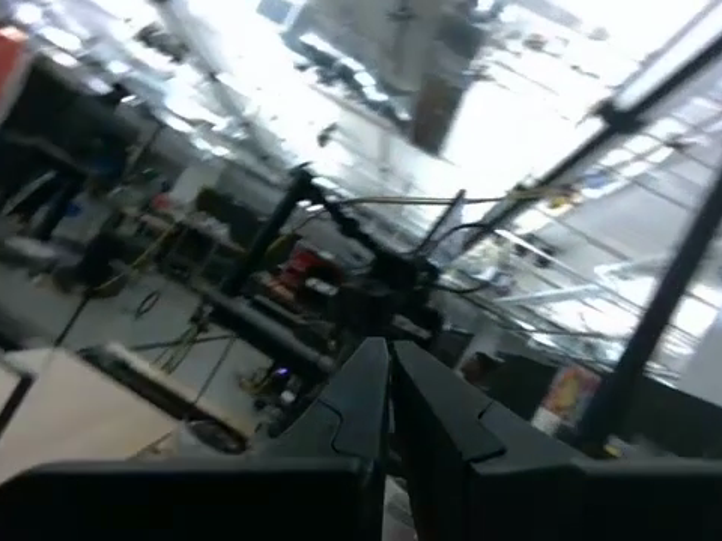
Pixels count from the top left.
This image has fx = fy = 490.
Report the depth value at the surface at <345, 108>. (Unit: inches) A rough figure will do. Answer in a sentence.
From the lens, the surface at <345, 108> is about 174 in away.

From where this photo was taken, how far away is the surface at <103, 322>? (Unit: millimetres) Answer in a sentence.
The camera sees the surface at <103, 322> at a depth of 3597 mm.

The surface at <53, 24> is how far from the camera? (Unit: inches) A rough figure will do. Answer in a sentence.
The depth of the surface at <53, 24> is 172 in.

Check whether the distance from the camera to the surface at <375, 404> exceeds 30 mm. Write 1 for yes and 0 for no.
1

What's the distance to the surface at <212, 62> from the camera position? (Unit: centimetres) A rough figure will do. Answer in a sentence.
The estimated depth of the surface at <212, 62> from the camera is 462 cm.

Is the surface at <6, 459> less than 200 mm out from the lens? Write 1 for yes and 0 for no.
0

